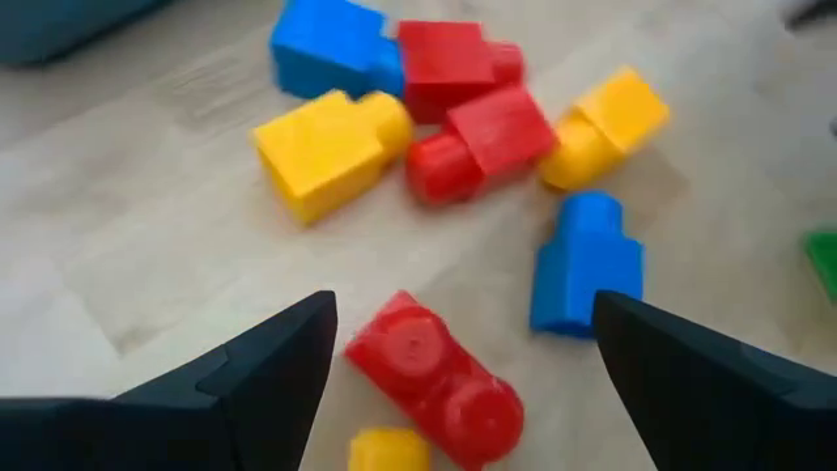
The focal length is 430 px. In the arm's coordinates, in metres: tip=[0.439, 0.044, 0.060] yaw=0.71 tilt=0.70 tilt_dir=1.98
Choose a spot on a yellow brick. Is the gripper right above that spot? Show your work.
Yellow brick: at (327, 145)
Going straight down, the gripper lands at: (428, 327)
Gap right in the image ≈ -0.037 m
Gap up in the image ≈ 0.063 m
Image right, in the arm's axes = (cos(yaw), sin(yaw)) = (cos(0.71), sin(0.71)) = (0.758, 0.652)
Image up, in the arm's axes = (-sin(yaw), cos(yaw)) = (-0.652, 0.758)
Move = gap right · image right + gap up · image up = -0.037 · (0.758, 0.652) + 0.063 · (-0.652, 0.758) = (-0.069, 0.024) m
Goal = tip + move = (0.439, 0.044) + (-0.069, 0.024) = (0.370, 0.068) m
Distance to move = √((-0.069)² + 0.024²) = 0.073 m
Lined up (within 0.02 m)? 0.073 ≥ 0.02, so no
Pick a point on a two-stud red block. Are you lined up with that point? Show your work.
Two-stud red block: at (463, 404)
Going straight down, the gripper lands at: (428, 327)
Gap right in the image ≈ 0.012 m
Gap up in the image ≈ -0.024 m
Image right, in the arm's axes = (cos(yaw), sin(yaw)) = (cos(0.71), sin(0.71)) = (0.758, 0.652)
Image up, in the arm's axes = (-sin(yaw), cos(yaw)) = (-0.652, 0.758)
Move = gap right · image right + gap up · image up = 0.012 · (0.758, 0.652) + (-0.024) · (-0.652, 0.758) = (0.025, -0.010) m
Goal = tip + move = (0.439, 0.044) + (0.025, -0.010) = (0.464, 0.034) m
Distance to move = √(0.025² + (-0.010)²) = 0.027 m
Lined up (within 0.02 m)? 0.027 ≥ 0.02, so no
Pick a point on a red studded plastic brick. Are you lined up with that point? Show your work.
Red studded plastic brick: at (458, 64)
Going straight down, the gripper lands at: (428, 327)
Gap right in the image ≈ 0.012 m
Gap up in the image ≈ 0.106 m
Image right, in the arm's axes = (cos(yaw), sin(yaw)) = (cos(0.71), sin(0.71)) = (0.758, 0.652)
Image up, in the arm's axes = (-sin(yaw), cos(yaw)) = (-0.652, 0.758)
Move = gap right · image right + gap up · image up = 0.012 · (0.758, 0.652) + 0.106 · (-0.652, 0.758) = (-0.060, 0.088) m
Goal = tip + move = (0.439, 0.044) + (-0.060, 0.088) = (0.379, 0.132) m
Distance to move = √((-0.060)² + 0.088²) = 0.107 m
Lined up (within 0.02 m)? 0.107 ≥ 0.02, so no
